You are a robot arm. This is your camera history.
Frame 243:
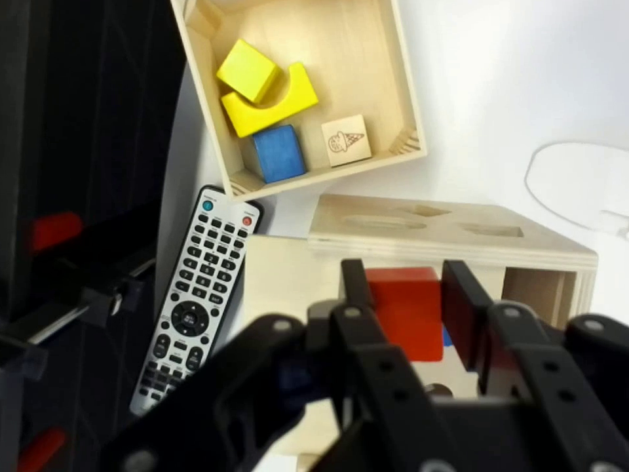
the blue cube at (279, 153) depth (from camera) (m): 0.349
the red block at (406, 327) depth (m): 0.163
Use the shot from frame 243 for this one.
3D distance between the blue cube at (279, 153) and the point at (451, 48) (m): 0.142
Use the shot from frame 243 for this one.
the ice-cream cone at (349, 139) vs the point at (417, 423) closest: point at (417, 423)
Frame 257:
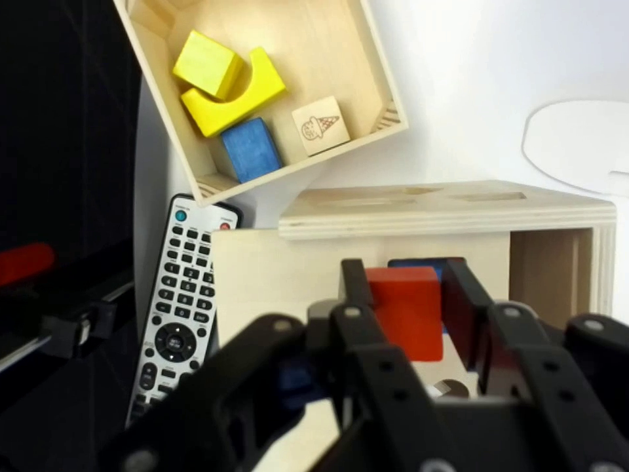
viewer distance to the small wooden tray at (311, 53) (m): 0.320
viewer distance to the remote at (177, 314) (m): 0.337
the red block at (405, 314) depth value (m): 0.163
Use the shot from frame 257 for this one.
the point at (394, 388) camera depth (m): 0.091
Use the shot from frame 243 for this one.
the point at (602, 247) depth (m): 0.366
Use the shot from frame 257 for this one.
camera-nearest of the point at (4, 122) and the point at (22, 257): point at (22, 257)
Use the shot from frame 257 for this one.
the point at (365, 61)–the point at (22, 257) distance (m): 0.283
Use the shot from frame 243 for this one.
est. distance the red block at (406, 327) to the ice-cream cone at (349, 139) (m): 0.196
